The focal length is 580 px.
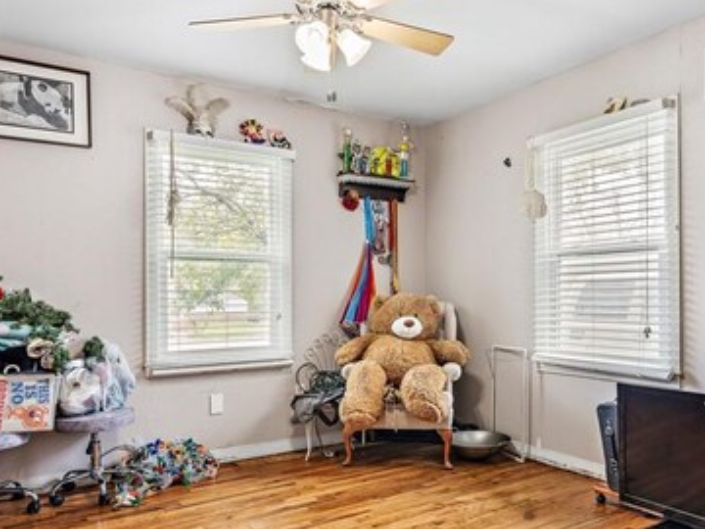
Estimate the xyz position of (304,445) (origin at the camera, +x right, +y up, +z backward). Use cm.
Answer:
(-33, -130, -415)

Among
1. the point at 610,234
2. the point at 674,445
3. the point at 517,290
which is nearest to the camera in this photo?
the point at 674,445

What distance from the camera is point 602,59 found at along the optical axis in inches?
133

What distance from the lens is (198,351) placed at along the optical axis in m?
3.85

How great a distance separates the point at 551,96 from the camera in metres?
3.71

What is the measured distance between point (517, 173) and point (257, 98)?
1851 mm

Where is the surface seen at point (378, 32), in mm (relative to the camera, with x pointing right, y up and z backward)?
(123, 986, -2561)

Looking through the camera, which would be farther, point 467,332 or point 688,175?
point 467,332

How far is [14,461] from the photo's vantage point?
130 inches

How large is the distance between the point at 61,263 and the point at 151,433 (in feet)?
3.75

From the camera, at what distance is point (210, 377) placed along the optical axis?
387cm

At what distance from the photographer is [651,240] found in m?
3.05

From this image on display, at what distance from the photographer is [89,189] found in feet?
11.8

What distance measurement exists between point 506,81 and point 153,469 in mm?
3215

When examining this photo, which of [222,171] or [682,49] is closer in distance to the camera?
[682,49]

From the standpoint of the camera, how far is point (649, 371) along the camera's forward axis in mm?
2988

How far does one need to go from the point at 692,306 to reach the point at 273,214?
2.69 metres

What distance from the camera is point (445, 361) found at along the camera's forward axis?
4028 millimetres

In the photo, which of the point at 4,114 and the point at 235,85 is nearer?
the point at 4,114

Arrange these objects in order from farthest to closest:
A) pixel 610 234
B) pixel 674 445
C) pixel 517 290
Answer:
pixel 517 290 > pixel 610 234 > pixel 674 445

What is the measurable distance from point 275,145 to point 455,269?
1611mm

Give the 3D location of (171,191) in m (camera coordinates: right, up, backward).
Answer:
(-1.12, 0.45, -3.80)

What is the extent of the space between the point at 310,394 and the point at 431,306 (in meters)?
1.06
